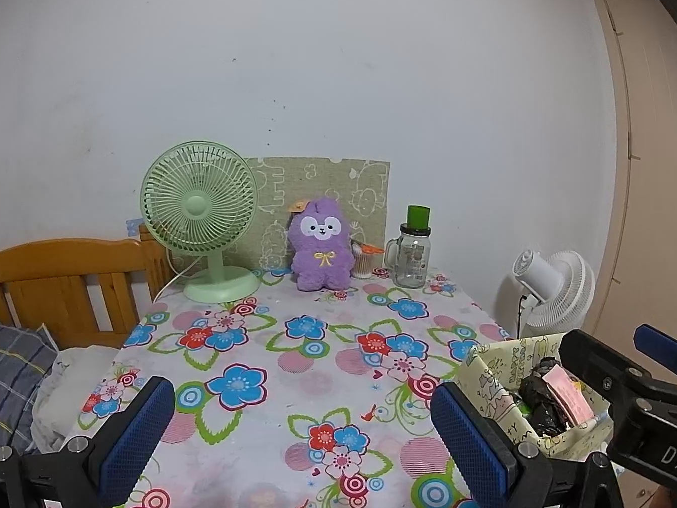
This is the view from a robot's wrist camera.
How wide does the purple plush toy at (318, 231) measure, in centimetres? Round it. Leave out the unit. 13
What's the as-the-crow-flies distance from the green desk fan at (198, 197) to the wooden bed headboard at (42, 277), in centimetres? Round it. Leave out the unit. 67
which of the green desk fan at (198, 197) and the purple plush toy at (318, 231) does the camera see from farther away purple plush toy
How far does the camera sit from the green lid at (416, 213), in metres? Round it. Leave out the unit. 0.63
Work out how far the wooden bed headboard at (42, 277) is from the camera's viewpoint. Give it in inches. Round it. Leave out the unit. 28
